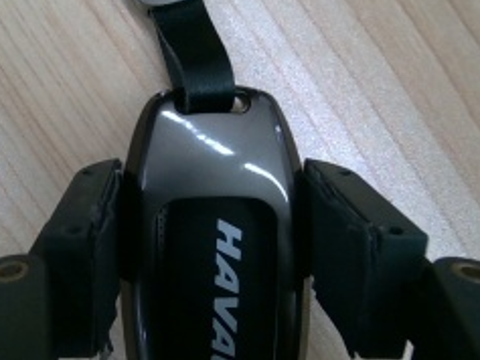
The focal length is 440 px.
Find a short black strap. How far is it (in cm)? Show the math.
Pixel: (193, 47)
Edges: (168, 66), (225, 49)
Span in the image = sqrt((225 - 168)**2 + (66 - 49)**2) = 59 px
True span ~ 1.1 cm
Depth = focal length * true span / span in the image = 440 * 1.1 / 59 = 8.2 cm
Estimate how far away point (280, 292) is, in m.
0.08
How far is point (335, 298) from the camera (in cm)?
7.7
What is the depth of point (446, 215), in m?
0.11
